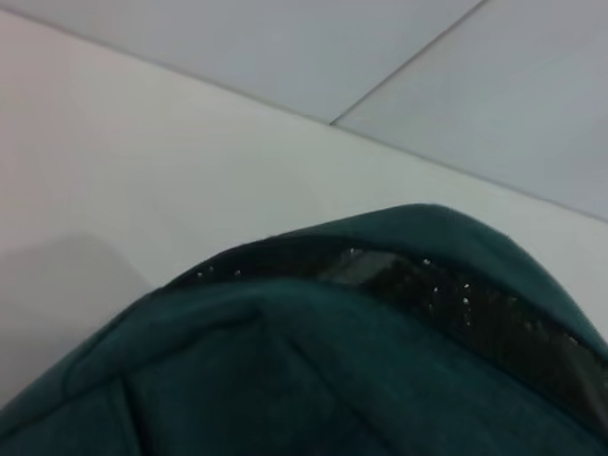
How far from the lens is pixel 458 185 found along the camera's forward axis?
0.626m

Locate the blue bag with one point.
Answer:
[355,434]

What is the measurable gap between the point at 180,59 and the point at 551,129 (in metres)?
0.292

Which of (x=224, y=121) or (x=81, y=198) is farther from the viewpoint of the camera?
(x=224, y=121)

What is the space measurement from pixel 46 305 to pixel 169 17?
168 millimetres

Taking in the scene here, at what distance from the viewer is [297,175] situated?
0.495m

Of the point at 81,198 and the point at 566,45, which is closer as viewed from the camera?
the point at 81,198

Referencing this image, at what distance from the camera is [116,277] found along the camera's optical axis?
0.371 meters

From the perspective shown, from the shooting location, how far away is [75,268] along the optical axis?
0.359 m

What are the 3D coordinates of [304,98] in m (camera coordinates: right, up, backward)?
(0.000, 0.081, -0.509)

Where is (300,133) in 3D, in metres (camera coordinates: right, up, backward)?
(-0.002, 0.060, -0.517)

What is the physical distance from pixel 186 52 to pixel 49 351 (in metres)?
0.193

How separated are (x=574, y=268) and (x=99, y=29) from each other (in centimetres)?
45.8

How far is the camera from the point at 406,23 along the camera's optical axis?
460mm

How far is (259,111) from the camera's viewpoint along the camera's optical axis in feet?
1.638

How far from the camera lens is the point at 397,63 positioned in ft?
1.615

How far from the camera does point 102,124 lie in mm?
409

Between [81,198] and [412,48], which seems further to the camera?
[412,48]
